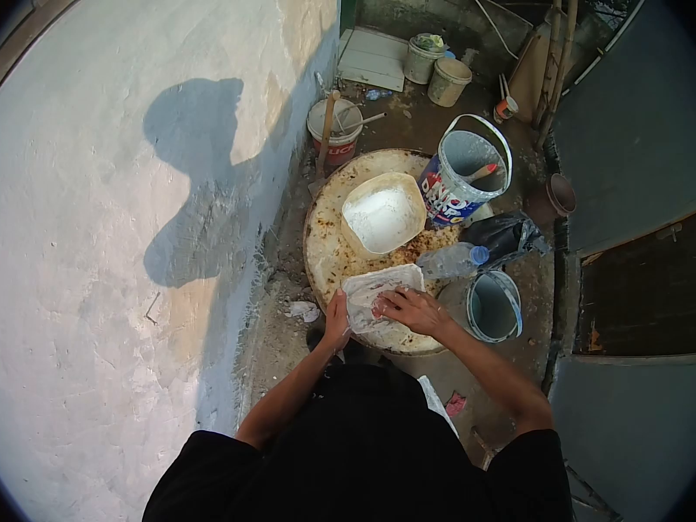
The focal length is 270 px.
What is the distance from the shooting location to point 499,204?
69.42 inches

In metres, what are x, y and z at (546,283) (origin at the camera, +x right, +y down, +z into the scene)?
(1.544, 0.174, 1.642)

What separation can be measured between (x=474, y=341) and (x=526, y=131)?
2.623m

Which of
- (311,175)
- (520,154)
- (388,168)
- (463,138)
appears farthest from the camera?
(520,154)

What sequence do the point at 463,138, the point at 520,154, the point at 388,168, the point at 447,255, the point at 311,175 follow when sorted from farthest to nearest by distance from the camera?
the point at 520,154, the point at 311,175, the point at 388,168, the point at 463,138, the point at 447,255

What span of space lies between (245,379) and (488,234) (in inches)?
51.20

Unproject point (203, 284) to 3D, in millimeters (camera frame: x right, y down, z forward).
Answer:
(-413, 67, 685)

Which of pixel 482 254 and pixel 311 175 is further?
pixel 311 175

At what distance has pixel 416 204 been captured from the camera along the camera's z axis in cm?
59.9

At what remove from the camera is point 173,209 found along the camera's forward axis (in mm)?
470

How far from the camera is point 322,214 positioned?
2.184 ft

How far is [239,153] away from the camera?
724 millimetres

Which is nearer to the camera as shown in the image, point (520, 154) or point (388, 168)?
point (388, 168)

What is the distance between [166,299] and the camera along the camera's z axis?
49.9 cm

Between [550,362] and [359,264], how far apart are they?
1998mm

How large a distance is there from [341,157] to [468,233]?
1152 millimetres

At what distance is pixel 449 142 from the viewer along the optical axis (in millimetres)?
608

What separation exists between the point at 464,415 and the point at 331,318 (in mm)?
1548

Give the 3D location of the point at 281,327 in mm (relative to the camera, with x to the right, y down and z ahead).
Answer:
(-369, 371, 1425)

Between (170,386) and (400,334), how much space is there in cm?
61.5

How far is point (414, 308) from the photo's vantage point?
1.437 ft

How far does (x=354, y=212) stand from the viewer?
2.101ft
